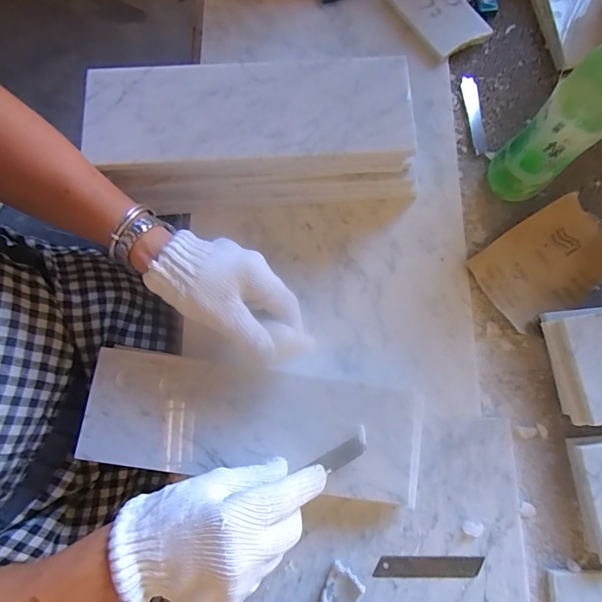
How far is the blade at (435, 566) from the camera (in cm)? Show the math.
Edges: (375, 567), (481, 566)
Real size ~ 9.7 cm
Size in pixels = sqrt((481 - 375)**2 + (567 - 566)**2) = 106 px
Focal length ~ 390 px
Distance from the camera = focal length * real size / size in pixels = 390 * 9.7 / 106 = 35.7 cm
